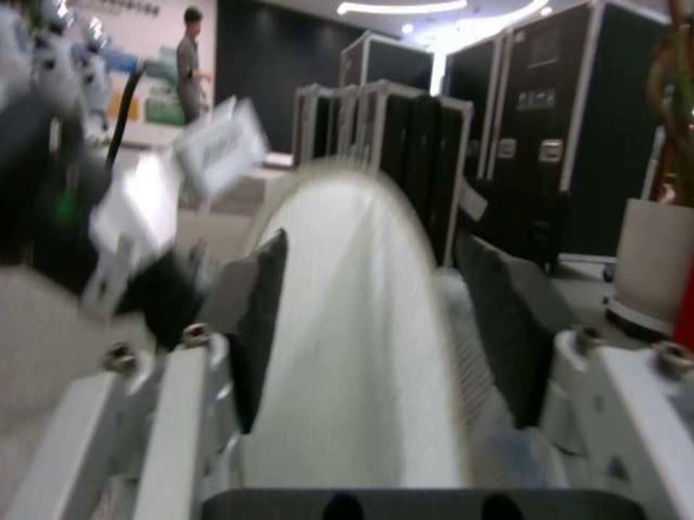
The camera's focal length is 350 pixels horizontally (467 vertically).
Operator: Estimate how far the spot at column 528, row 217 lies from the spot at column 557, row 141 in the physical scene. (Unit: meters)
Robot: 0.51 m
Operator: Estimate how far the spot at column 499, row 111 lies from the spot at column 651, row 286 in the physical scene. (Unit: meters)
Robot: 1.46 m
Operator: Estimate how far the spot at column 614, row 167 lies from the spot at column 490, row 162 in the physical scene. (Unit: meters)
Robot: 0.78 m
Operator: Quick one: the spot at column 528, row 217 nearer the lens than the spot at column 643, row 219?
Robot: No
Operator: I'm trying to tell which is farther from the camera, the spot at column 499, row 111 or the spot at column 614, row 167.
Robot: The spot at column 499, row 111
